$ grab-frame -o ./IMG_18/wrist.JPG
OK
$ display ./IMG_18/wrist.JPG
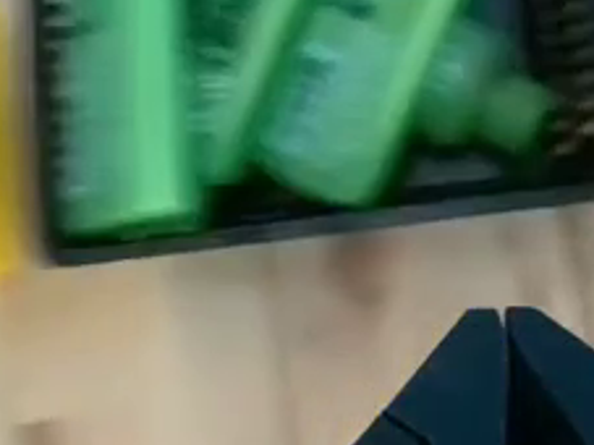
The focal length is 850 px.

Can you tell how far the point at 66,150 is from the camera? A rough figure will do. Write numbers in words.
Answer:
twenty-two centimetres
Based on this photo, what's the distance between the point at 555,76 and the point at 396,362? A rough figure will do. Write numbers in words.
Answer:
ten centimetres
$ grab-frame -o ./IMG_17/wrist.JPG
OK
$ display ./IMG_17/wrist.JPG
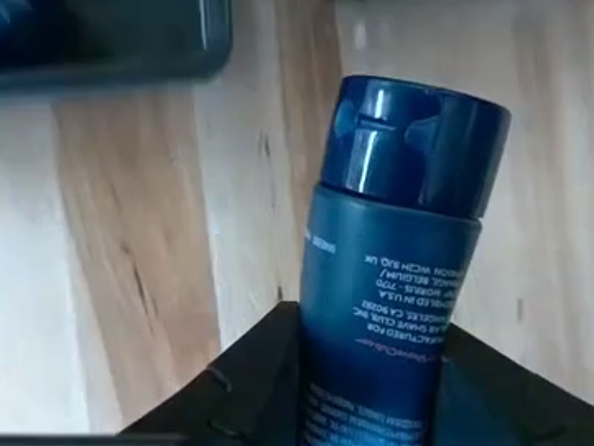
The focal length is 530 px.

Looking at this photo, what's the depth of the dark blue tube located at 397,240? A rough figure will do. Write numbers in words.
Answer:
eight centimetres
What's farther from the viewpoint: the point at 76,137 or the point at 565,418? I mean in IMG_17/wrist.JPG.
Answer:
the point at 76,137
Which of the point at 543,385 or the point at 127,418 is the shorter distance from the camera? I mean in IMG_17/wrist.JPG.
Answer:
the point at 543,385
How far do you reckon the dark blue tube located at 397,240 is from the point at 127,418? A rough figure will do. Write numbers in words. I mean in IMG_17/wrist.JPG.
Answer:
twelve centimetres
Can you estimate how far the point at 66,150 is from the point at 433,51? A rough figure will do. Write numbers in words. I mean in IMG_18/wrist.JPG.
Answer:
ten centimetres
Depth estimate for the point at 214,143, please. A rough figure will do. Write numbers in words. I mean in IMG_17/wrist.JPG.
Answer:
sixteen centimetres
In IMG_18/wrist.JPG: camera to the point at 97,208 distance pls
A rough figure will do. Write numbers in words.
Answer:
twenty-two centimetres
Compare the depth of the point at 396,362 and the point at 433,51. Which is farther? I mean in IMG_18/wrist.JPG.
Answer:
the point at 396,362
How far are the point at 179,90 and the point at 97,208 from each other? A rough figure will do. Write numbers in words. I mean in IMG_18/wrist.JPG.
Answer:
four centimetres
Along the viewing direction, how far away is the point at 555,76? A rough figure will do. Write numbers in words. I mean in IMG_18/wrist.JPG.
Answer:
twenty-four centimetres
